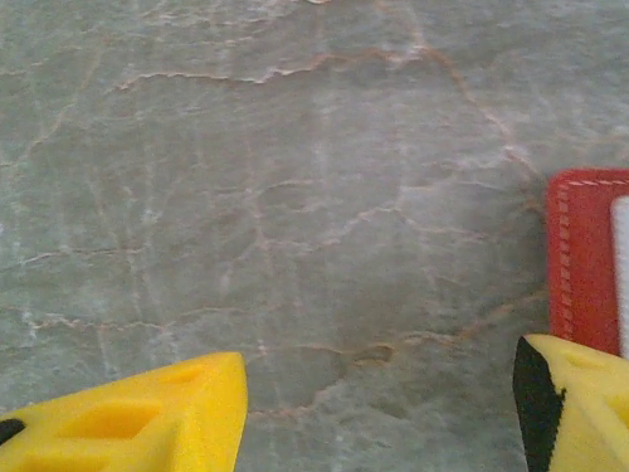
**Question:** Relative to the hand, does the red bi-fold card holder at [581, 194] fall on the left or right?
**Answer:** right

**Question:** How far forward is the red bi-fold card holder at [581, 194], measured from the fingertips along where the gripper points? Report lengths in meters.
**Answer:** 0.031

